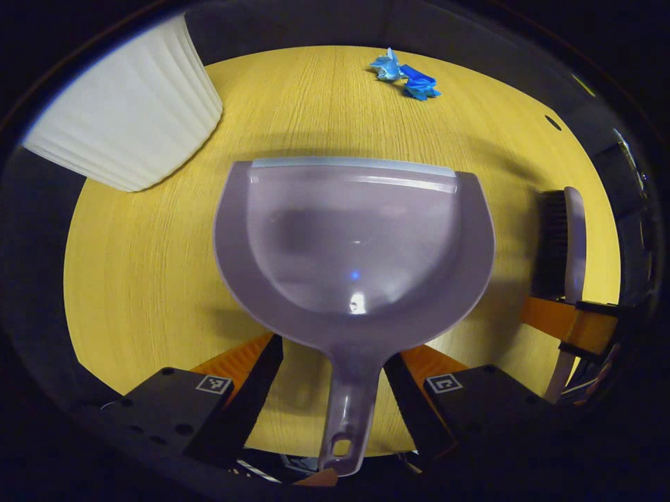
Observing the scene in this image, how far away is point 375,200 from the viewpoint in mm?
155

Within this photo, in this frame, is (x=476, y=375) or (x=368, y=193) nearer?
(x=476, y=375)

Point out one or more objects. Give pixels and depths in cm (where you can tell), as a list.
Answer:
- white ribbed garbage bin [125, 118]
- broom [568, 237]
- lilac dustpan [355, 237]: 15.4 cm
- yellow wooden desktop [146, 272]: 16.6 cm

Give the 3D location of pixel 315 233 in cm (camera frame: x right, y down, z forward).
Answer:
(-1.3, -1.4, 15.5)

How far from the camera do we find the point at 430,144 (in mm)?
201

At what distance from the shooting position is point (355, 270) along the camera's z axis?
0.493ft

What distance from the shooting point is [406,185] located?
0.15 m

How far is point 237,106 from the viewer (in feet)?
0.68

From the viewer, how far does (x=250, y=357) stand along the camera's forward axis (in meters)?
0.10

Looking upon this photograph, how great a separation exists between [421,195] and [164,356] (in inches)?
11.29

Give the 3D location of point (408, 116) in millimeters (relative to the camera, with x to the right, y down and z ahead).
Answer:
(89, -181, 210)

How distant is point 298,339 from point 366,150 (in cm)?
19.3

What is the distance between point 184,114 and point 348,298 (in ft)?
0.75

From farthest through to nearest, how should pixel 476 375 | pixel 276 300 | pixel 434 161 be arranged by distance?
pixel 434 161, pixel 276 300, pixel 476 375

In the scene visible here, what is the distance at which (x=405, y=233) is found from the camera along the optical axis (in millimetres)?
154

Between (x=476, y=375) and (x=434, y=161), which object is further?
(x=434, y=161)

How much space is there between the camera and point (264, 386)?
0.319 ft

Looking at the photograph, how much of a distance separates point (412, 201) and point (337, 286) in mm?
89
